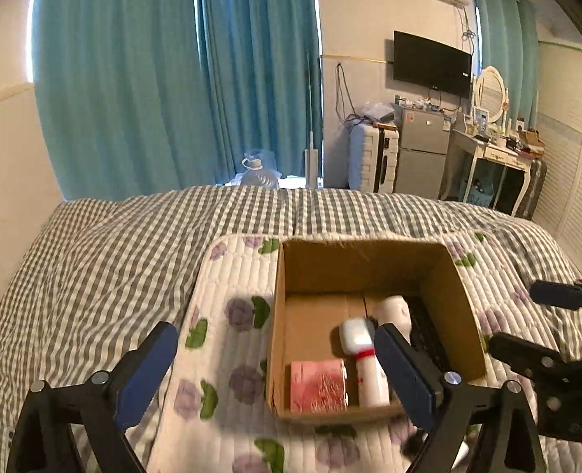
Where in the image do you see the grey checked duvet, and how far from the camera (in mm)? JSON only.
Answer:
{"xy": [120, 253], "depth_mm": 341}

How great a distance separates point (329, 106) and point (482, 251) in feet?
5.97

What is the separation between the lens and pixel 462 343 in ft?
0.72

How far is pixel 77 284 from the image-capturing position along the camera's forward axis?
0.28 metres

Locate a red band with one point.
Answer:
[365,353]

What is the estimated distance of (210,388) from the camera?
24.1cm

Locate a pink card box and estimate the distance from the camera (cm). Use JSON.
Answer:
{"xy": [317, 386], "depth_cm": 25.7}

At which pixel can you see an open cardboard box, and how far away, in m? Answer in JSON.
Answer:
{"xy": [466, 301], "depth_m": 0.229}

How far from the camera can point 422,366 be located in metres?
0.07

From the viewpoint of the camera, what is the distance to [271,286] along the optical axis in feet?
1.22

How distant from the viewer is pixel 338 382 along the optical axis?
0.851 feet

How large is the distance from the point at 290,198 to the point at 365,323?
0.33 m

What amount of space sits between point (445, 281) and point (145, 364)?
12.86 inches

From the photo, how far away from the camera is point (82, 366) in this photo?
0.19 meters

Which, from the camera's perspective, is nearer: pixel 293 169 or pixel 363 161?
pixel 363 161

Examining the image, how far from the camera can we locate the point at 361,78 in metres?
1.67

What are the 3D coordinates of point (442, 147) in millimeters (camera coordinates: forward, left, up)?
(1546, -1120, 668)

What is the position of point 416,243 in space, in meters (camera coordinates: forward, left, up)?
(0.292, -0.158, -0.006)

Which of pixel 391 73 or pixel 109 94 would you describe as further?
pixel 391 73

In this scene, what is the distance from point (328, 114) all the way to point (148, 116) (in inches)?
53.79

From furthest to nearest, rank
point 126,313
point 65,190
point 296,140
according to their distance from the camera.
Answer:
point 296,140 > point 65,190 > point 126,313

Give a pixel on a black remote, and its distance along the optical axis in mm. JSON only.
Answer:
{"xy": [424, 334], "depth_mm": 278}
